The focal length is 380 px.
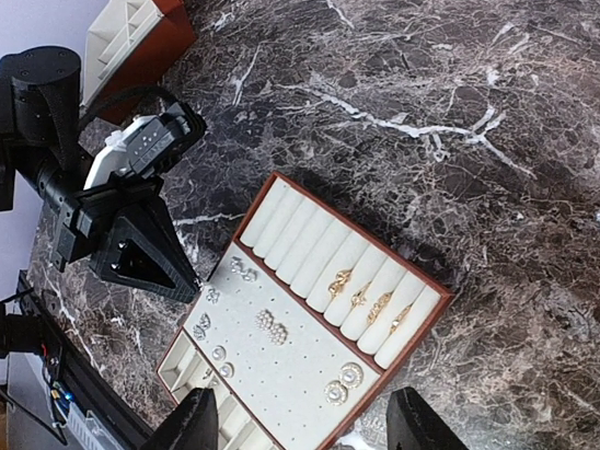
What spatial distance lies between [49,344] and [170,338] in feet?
0.991

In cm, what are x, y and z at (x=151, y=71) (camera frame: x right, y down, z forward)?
(-19.2, -19.7, 43.3)

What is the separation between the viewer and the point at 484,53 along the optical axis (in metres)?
0.227

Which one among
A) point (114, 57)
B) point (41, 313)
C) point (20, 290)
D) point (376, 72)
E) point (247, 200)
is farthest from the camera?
point (20, 290)

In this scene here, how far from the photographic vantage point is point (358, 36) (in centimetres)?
28.8

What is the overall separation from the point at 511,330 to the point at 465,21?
0.222m

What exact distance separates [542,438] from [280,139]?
0.291 m

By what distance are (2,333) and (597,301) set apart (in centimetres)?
66.4

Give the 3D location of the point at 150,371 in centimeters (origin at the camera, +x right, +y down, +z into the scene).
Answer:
(-15.3, 15.1, 34.4)

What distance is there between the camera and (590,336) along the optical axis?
0.162m

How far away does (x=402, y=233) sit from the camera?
0.239 meters

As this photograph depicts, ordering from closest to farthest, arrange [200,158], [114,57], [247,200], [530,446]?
[530,446]
[247,200]
[200,158]
[114,57]

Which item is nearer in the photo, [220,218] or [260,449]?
[260,449]

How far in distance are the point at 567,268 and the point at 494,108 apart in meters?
0.113

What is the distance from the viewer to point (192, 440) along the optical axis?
75 millimetres

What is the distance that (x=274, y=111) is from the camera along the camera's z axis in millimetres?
321

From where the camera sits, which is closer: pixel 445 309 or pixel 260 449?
pixel 445 309

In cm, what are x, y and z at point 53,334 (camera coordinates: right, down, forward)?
(-37.3, 16.7, 46.8)

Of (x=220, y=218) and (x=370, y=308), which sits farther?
(x=220, y=218)

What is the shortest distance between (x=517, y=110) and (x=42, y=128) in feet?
1.082

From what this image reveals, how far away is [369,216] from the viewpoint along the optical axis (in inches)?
9.99

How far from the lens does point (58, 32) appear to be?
0.583 meters

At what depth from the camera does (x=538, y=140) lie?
0.199 metres
